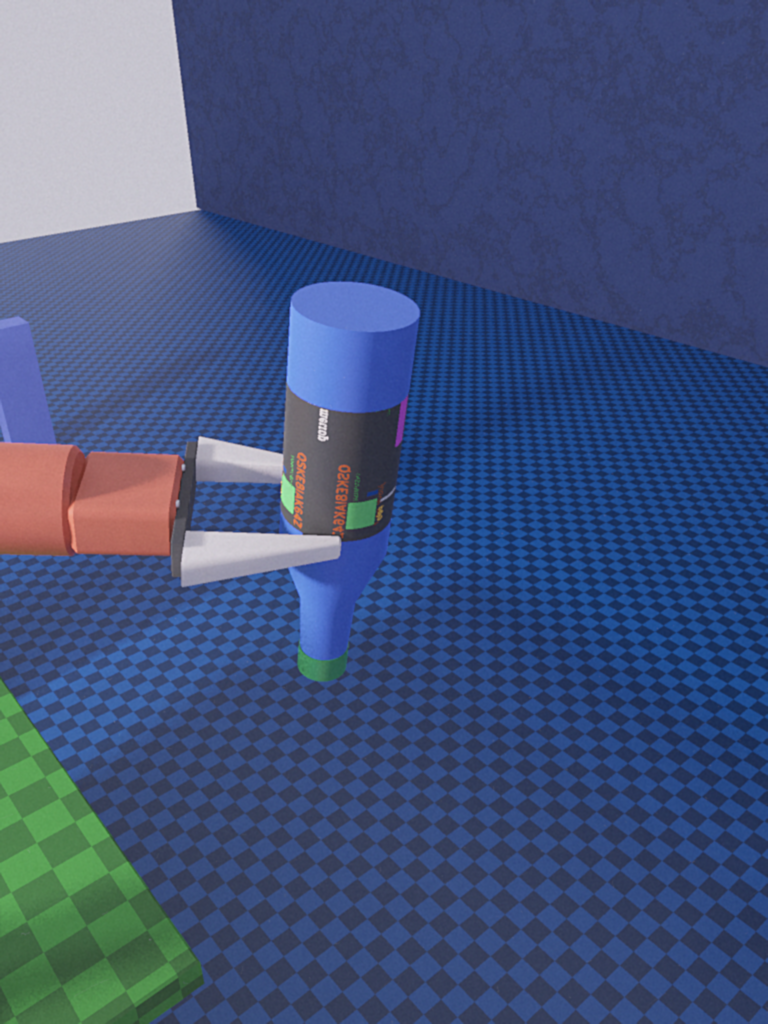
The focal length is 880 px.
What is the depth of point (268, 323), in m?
3.756
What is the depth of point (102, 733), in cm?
166.0
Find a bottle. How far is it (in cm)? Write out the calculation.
Location: (343, 449)
Edge pixels: (282, 477), (395, 486)
Size in the image = sqrt((395 - 282)^2 + (486 - 477)^2) = 113 px
Physical size ≈ 5.7 cm
Depth = focal length * physical size / size in the image = 880 * 5.7 / 113 = 44.4 cm
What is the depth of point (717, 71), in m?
2.987
